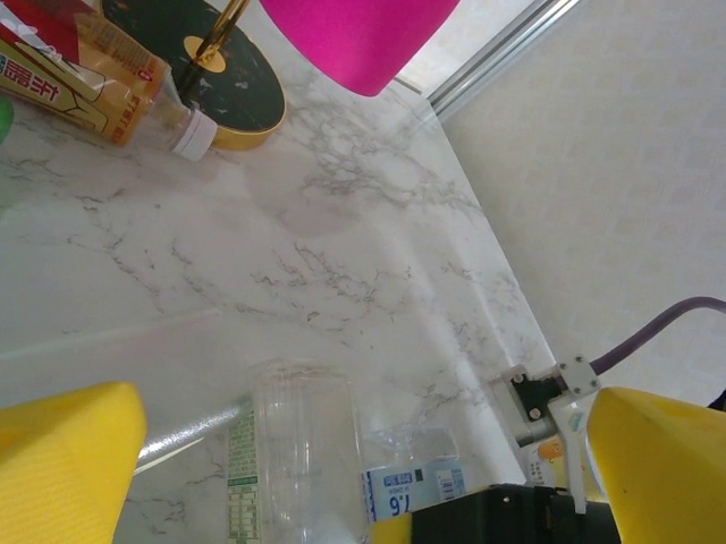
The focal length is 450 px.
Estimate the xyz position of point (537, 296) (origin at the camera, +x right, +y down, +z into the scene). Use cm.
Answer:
(27.1, 4.1, 68.3)

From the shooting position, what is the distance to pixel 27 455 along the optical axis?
0.07 metres

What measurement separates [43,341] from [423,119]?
0.62 m

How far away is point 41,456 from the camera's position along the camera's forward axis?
0.07 metres

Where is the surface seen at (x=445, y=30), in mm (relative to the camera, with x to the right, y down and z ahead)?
(126, -360, 661)

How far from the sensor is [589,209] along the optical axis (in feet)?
2.10

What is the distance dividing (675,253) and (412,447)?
464 mm

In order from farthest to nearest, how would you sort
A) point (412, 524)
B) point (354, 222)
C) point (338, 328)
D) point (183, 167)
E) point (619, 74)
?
point (619, 74) → point (354, 222) → point (338, 328) → point (183, 167) → point (412, 524)

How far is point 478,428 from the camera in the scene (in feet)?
1.32

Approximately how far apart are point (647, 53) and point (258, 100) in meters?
0.55

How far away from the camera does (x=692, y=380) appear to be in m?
0.55

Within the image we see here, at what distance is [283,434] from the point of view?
20.3 centimetres

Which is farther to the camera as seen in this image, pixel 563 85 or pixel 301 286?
pixel 563 85

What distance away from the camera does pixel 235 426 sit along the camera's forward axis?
234 mm

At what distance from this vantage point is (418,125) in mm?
673

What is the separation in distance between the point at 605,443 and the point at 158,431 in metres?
0.20

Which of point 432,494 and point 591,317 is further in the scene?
point 591,317

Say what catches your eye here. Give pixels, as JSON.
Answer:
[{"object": "clear ribbed bottle", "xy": [300, 448]}]
